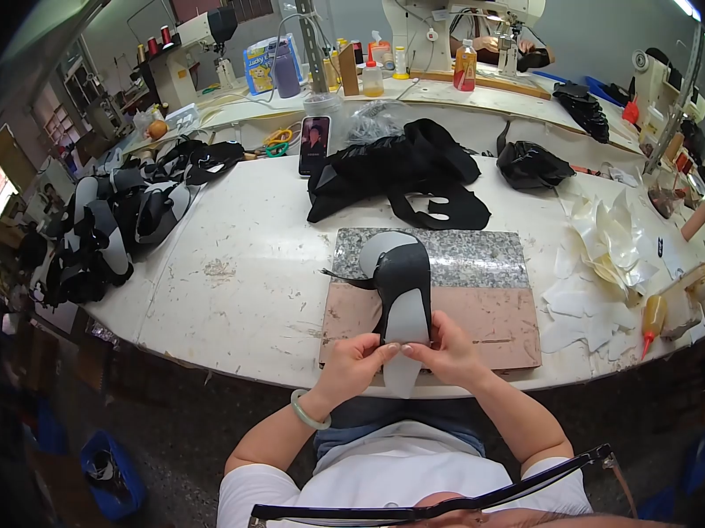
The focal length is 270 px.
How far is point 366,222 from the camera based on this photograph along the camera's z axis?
575mm

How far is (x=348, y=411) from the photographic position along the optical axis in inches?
18.16

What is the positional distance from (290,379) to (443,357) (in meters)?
0.267

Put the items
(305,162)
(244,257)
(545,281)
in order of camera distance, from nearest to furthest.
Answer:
(545,281)
(244,257)
(305,162)

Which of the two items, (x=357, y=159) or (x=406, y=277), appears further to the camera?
(x=357, y=159)

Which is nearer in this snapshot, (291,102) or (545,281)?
(545,281)

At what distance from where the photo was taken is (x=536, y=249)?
49.8cm

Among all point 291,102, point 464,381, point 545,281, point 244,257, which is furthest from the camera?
point 291,102

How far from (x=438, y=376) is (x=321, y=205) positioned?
0.411 m

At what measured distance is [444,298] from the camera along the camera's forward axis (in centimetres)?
44.7

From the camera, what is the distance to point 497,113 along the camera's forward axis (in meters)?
0.639

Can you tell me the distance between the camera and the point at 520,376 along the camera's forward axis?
0.380 meters

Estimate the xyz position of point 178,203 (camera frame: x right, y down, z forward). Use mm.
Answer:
(-511, -175, 667)

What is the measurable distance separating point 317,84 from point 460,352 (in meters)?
0.724

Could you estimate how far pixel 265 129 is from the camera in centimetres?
79.6

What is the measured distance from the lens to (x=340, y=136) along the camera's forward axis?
689mm

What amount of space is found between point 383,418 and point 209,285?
1.517ft

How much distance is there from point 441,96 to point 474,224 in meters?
0.449

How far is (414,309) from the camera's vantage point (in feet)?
1.123

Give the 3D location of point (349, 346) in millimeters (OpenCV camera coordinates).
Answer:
(-4, 103, 330)

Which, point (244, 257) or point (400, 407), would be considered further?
point (244, 257)

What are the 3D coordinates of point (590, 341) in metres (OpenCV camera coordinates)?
(0.465, 0.154, 0.364)

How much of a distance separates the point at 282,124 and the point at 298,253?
49.7 centimetres
